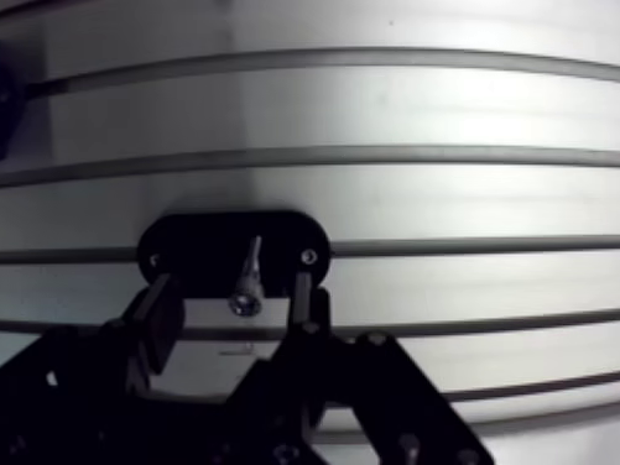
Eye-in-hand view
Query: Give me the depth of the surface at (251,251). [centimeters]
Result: 22.6
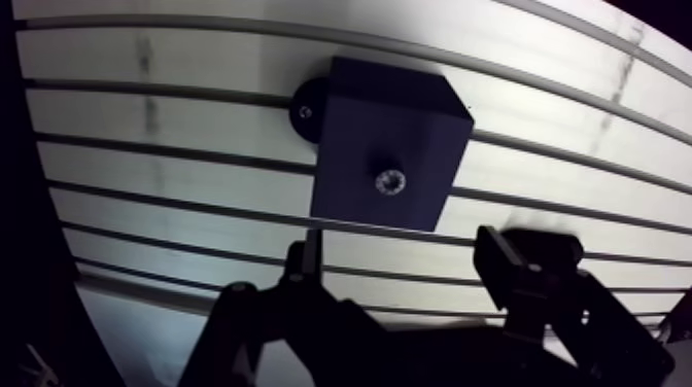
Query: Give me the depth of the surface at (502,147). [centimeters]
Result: 27.2
